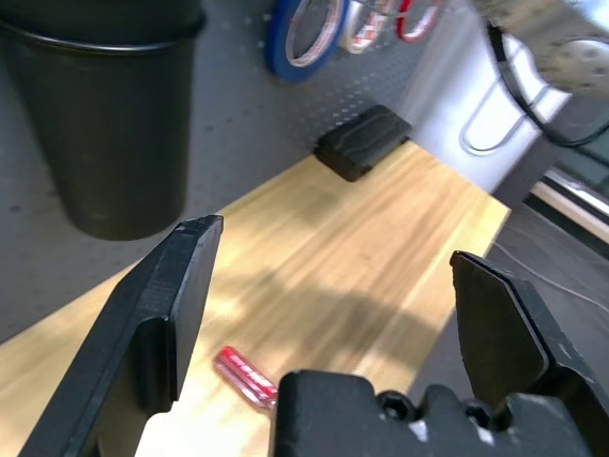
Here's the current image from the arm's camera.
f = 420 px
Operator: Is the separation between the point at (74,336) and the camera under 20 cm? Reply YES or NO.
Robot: NO
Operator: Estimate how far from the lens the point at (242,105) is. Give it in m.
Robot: approx. 0.396 m
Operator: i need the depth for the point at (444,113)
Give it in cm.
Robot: approx. 100.1 cm
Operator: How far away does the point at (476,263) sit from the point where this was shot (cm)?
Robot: approx. 11.3 cm
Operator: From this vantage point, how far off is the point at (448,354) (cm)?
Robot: approx. 118.5 cm
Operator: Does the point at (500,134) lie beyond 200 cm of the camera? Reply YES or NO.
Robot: NO
